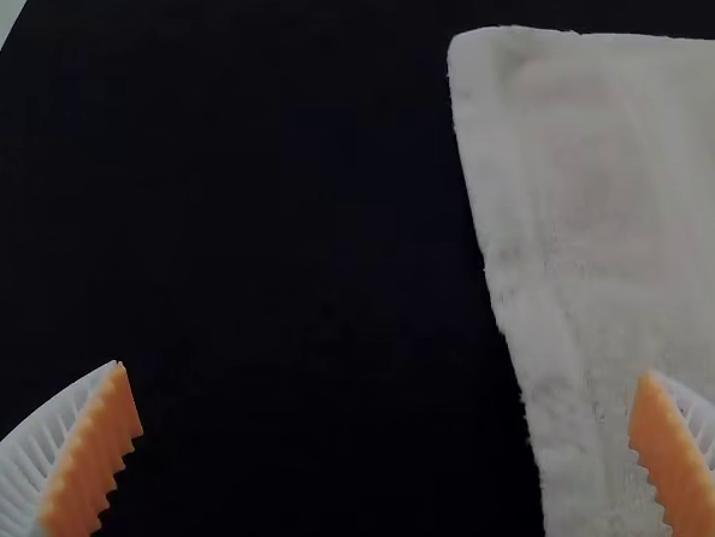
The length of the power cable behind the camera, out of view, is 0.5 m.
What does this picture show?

It shows a robot gripper's two orange-padded fingers over a black surface with a whitish cloth lying on it.

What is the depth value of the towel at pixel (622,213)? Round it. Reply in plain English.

Close to 20 cm.

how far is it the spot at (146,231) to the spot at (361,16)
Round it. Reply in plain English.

Close to 13 cm.

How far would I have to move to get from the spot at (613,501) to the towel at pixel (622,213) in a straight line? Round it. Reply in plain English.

Roughly 9 cm.

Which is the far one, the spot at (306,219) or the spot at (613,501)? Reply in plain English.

Farther: the spot at (306,219)

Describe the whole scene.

A pale piece of cloth lies on a black surface, covering the right side of the view. Two gripper fingers with ridged orange pads and white ribbed backs reach in from the lower left and lower right. The rest of the dark surface looks empty.

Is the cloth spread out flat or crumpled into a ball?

The cloth is spread out flat.

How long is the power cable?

0.5 m

